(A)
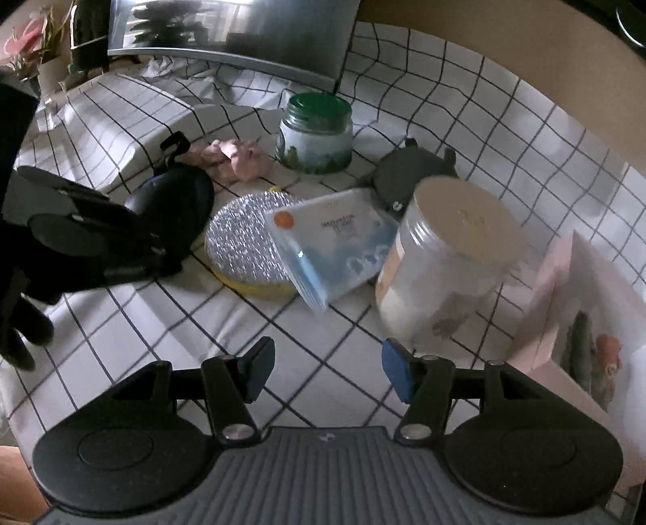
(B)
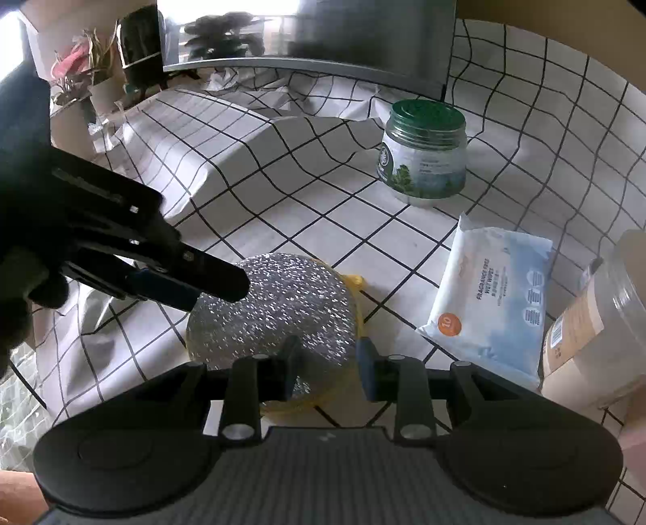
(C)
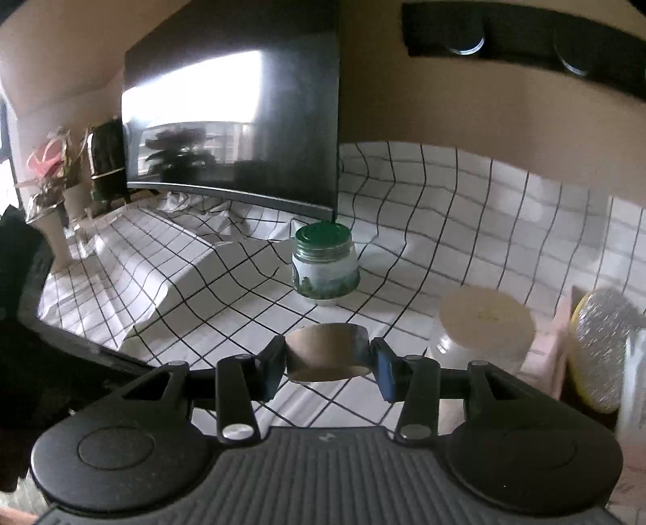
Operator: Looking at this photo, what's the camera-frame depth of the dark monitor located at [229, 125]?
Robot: 40.6 cm
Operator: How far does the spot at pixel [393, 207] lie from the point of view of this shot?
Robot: 39.8 cm
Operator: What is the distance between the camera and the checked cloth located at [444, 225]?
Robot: 36.7 cm
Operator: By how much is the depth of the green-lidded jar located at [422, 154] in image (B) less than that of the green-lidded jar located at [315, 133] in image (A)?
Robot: 4.8 cm
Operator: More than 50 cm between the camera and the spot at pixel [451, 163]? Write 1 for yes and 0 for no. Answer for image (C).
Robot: 0
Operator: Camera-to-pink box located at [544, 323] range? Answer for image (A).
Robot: 18.0 cm
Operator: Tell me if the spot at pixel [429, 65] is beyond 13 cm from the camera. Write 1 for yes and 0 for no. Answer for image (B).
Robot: 1
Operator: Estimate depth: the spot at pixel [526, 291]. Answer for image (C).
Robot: 32.4 cm
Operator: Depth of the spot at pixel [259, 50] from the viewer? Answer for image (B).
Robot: 34.4 cm
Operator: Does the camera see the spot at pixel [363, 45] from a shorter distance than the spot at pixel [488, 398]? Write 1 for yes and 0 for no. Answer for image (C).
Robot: 0
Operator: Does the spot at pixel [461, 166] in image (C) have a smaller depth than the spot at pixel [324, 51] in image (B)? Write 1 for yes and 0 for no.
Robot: 0
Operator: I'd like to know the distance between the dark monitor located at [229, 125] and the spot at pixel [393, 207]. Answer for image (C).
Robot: 27.7 cm
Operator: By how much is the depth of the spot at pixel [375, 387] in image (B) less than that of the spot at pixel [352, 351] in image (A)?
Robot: 11.0 cm
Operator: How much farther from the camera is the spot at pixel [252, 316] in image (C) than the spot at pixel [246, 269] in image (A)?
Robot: 14.1 cm
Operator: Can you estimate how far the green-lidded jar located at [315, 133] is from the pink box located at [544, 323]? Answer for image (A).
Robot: 25.8 cm
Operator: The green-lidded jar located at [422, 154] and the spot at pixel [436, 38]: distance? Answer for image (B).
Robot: 11.0 cm
